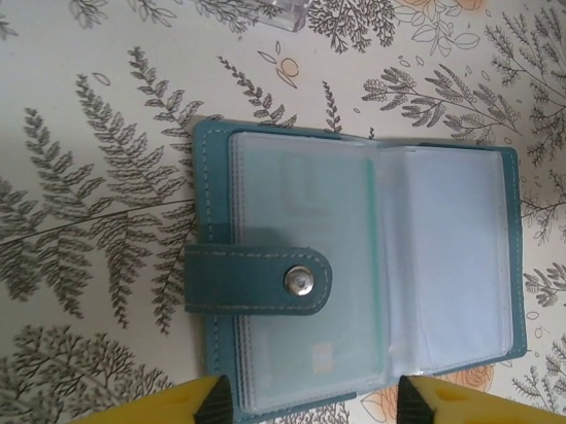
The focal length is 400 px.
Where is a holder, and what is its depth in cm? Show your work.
Position in the image: (356, 279)
Opposite edges: (348, 136), (358, 394)
Size in the image = sqrt((358 - 348)^2 + (394 - 136)^2) = 258 px
Actual size ≈ 10.1 cm
Distance from the camera = focal length * actual size / size in the image = 400 * 10.1 / 258 = 15.7 cm
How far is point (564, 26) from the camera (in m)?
0.254
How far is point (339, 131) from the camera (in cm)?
16.6
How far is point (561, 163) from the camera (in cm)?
24.4
